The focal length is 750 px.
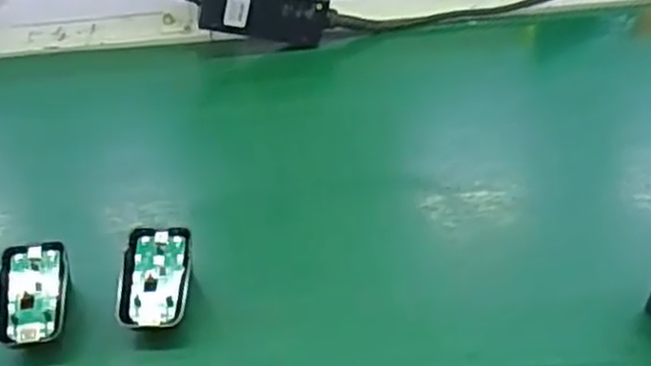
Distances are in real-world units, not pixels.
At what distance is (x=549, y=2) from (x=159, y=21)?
0.383 metres

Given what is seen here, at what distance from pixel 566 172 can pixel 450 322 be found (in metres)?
0.172

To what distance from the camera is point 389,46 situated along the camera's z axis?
2.389 ft

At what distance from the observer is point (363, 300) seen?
2.400 ft

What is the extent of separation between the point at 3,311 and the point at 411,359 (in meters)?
0.389

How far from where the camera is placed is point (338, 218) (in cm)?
74.3

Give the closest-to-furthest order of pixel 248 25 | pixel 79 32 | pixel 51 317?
pixel 51 317, pixel 248 25, pixel 79 32

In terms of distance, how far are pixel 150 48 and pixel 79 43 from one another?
73 mm

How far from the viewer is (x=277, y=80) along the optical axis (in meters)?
0.737

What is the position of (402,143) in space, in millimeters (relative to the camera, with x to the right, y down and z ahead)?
(75, -39, 740)

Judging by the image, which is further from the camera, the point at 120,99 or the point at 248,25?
the point at 120,99

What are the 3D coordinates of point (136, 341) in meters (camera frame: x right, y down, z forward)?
(-0.123, 0.103, 0.478)

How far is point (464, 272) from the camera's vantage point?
70.4 centimetres

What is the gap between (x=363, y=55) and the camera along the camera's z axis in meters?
0.731

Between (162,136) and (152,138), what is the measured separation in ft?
0.037

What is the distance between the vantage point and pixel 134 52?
0.740 metres

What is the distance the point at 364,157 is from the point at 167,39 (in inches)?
8.91

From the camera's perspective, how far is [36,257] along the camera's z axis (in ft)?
1.579

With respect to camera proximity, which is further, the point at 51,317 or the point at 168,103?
the point at 168,103

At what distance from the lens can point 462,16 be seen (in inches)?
28.83

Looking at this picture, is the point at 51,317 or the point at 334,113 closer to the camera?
the point at 51,317

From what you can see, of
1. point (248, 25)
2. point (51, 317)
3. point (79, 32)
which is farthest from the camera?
point (79, 32)

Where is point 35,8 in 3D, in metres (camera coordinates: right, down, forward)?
(-0.321, -0.194, 0.822)
